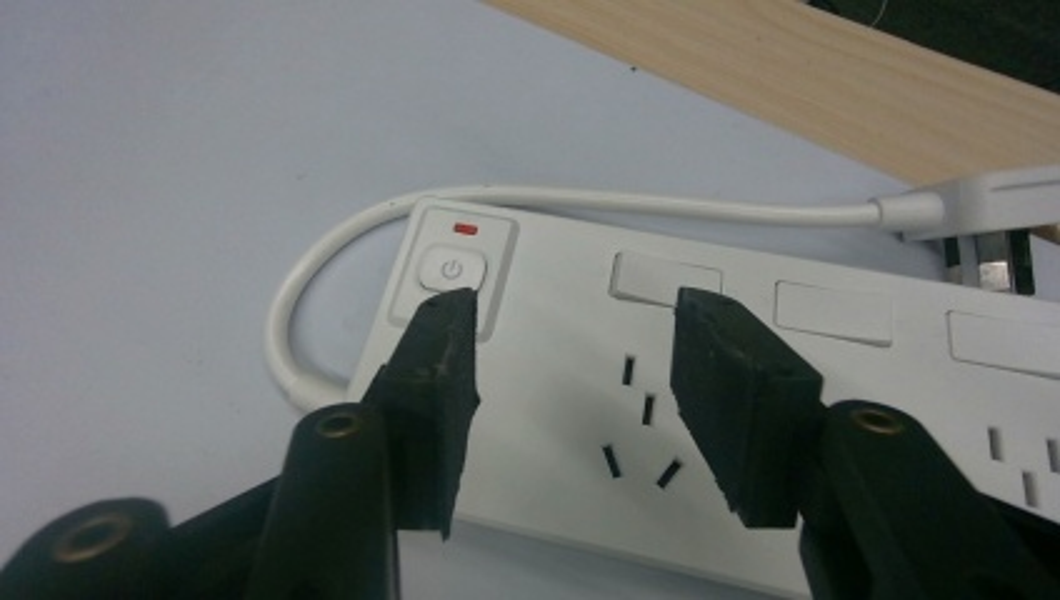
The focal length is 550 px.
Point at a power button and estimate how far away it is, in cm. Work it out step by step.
Pixel: (451, 266)
Edges: (420, 264), (484, 275)
Size in pixels = √((484 − 420)² + (275 − 264)²) = 65 px
Physical size ≈ 1.8 cm
Distance from the camera = focal length × physical size ÷ size in pixels = 550 × 1.8 ÷ 65 = 15.2 cm
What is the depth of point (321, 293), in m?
0.178
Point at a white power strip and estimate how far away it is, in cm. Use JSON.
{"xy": [936, 348], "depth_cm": 13.8}
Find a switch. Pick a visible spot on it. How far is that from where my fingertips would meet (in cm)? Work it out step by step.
Where the fingertips would meet: at (572, 331), depth ≈ 11.2 cm
Switch: at (648, 278), depth ≈ 14.8 cm
Ahead = object depth − fingertip depth = 14.8 − 11.2 = 3.6 cm
Right of the fingertips ≈ 2.4 cm
Down from the fingertips ≈ -1.2 cm
Distance = √(ahead² + right² + down²) = √(3.6² + 2.4² + (-1.2)²) = 4.5 cm
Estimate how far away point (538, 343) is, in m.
0.143
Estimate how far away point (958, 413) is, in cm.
13.1
